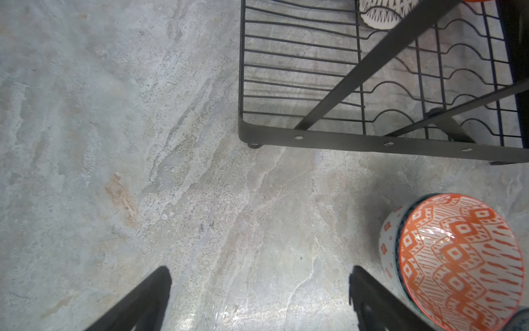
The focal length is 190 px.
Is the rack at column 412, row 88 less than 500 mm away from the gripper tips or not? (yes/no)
yes

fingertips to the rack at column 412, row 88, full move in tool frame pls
220 mm to the right; 63 mm up; 225 mm forward

